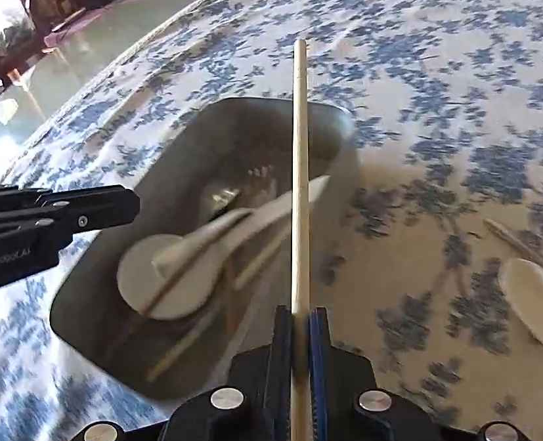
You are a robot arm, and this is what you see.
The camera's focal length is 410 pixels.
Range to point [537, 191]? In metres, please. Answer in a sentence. The depth of point [537, 191] is 0.237m.
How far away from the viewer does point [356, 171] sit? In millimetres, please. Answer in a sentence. Relative to the camera, point [356, 171] sits at a depth of 265mm.
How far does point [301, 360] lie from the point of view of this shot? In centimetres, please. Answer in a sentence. From the lens, point [301, 360] is about 11.3cm away.
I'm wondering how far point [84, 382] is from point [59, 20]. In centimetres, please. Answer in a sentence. Measured point to point, point [59, 20] and point [84, 382] are 179.8cm apart.
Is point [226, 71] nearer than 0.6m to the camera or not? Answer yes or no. yes
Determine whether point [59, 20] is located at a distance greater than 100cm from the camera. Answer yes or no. yes
